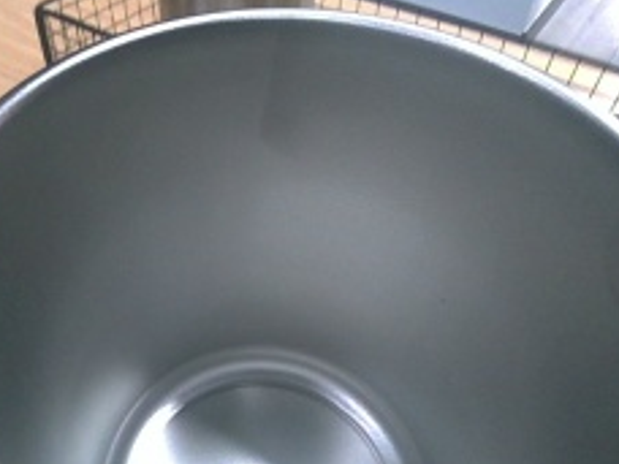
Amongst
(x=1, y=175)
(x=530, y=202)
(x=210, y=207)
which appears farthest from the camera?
(x=210, y=207)

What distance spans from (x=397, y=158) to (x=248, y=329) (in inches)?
2.13

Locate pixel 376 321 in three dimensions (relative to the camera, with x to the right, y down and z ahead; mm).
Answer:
(14, 19, 131)

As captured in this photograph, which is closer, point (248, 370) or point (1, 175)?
point (1, 175)

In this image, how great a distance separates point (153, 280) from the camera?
0.119 m

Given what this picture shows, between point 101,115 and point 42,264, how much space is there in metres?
0.026

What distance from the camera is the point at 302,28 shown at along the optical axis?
103mm

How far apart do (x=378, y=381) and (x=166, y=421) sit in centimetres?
4.8

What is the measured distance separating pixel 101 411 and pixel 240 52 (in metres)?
0.072

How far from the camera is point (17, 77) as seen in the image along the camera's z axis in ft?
1.377

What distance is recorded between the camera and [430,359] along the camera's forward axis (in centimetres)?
12.2

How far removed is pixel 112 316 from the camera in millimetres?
111

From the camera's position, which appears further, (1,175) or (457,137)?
(457,137)

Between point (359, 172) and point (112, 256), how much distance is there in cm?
5.0

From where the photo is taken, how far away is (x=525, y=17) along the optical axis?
69.52 inches

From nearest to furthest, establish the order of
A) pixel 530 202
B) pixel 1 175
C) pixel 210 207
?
1. pixel 1 175
2. pixel 530 202
3. pixel 210 207

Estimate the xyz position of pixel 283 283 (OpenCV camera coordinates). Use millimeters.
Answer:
(-6, 12, 134)

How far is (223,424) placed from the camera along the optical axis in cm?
12.9

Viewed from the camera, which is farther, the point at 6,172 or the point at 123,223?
the point at 123,223

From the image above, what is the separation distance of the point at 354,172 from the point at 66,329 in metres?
0.062

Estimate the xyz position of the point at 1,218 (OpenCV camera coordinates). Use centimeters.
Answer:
(-4.3, -0.2, 7.8)

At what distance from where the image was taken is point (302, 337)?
0.457 feet

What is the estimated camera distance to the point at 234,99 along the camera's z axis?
0.109 m
